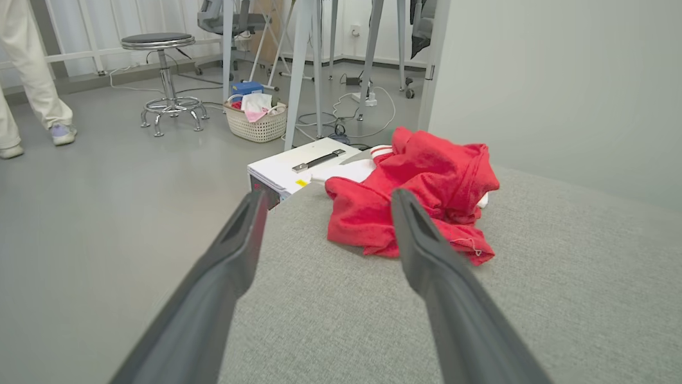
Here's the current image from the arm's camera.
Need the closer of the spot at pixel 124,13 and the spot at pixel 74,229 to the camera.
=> spot at pixel 74,229
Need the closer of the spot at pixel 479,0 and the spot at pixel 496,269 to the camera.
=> spot at pixel 496,269
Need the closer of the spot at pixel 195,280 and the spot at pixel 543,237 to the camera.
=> spot at pixel 195,280
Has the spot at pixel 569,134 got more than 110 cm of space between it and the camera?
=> No
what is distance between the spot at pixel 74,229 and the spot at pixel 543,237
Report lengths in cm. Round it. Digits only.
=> 118
